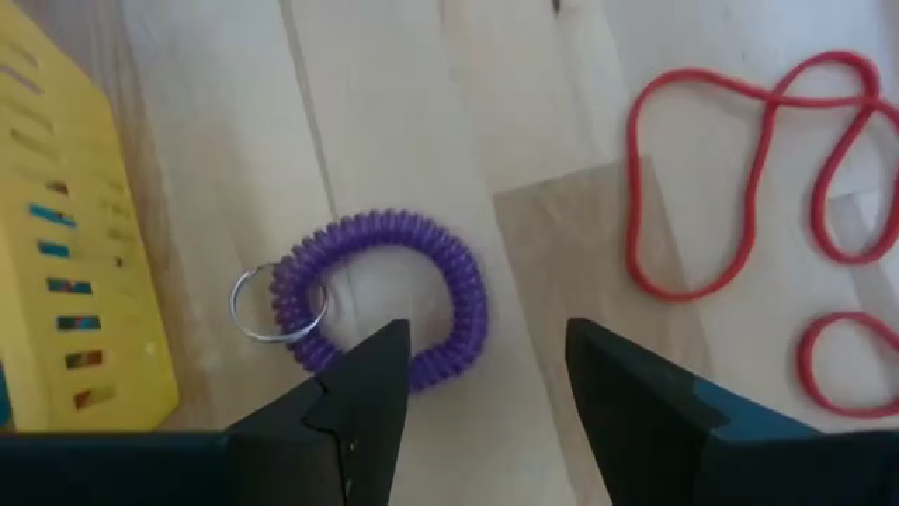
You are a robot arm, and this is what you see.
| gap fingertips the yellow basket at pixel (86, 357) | 8.2 cm |
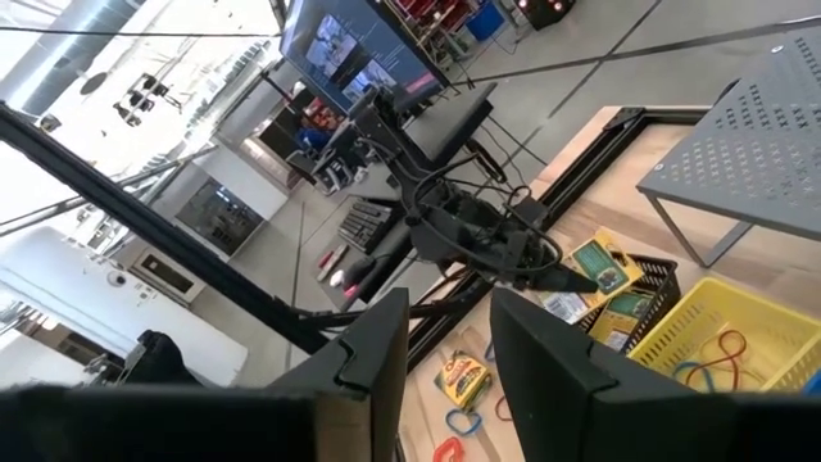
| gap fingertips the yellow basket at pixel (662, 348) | 43.6 cm |
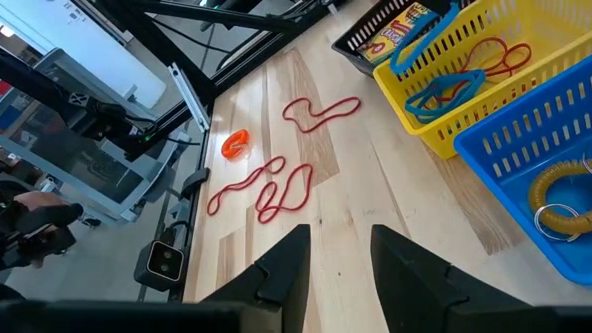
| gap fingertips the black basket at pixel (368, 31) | 37.3 cm |
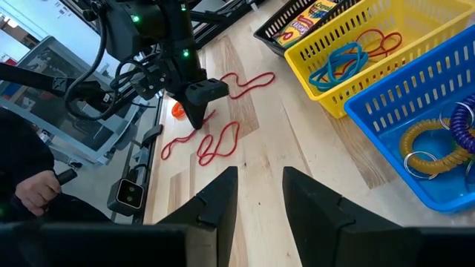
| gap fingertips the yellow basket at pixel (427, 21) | 27.9 cm |
